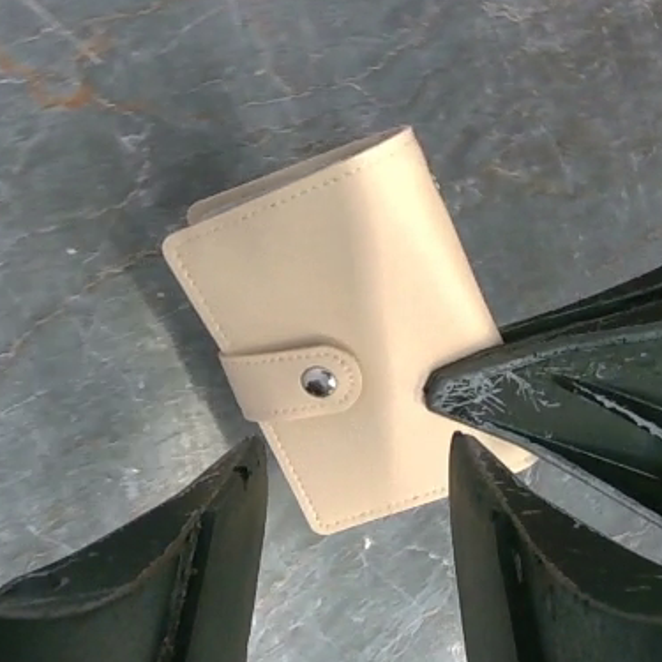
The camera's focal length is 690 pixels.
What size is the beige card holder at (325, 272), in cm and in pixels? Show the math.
Real size ~ 10.6 cm
Edges: (280, 172), (420, 503)
Size in pixels = sqrt((420 - 280)**2 + (503 - 172)**2) = 359 px
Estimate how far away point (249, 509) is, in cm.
12.0
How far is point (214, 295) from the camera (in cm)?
19.4
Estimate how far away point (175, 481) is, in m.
0.227
